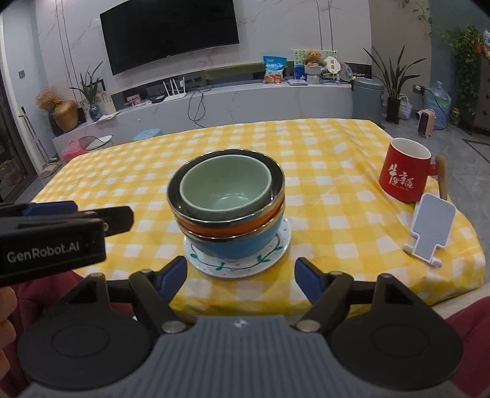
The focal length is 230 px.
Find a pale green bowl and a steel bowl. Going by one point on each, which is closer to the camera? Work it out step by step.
Pale green bowl: pixel (227, 187), depth: about 28.2 cm
Steel bowl: pixel (177, 205), depth: about 22.2 cm
Comparison: 22.2 < 28.2
Closer to the camera: steel bowl
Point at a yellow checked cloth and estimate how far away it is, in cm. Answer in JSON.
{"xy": [346, 226], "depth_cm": 32.1}
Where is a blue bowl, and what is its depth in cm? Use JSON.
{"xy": [233, 249], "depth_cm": 22.5}
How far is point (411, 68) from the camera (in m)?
1.465
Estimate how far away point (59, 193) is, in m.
0.542
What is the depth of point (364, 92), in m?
1.370
